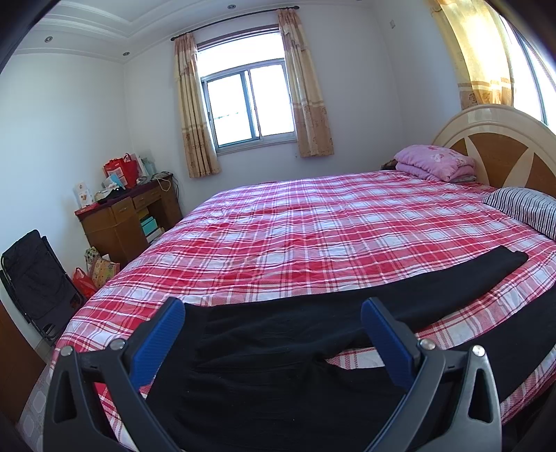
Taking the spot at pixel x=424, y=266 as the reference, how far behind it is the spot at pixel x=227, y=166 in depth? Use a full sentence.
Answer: Relative to the spot at pixel x=424, y=266, the spot at pixel x=227, y=166 is further back by 6.4 ft.
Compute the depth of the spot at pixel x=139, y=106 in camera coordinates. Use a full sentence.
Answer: The spot at pixel x=139, y=106 has a depth from the camera of 6.7 ft.
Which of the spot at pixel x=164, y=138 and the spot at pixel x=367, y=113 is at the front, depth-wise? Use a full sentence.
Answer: Of the spot at pixel x=164, y=138 and the spot at pixel x=367, y=113, the shallower in depth is the spot at pixel x=367, y=113.
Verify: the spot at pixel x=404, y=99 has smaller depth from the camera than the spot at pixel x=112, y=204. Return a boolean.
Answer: False
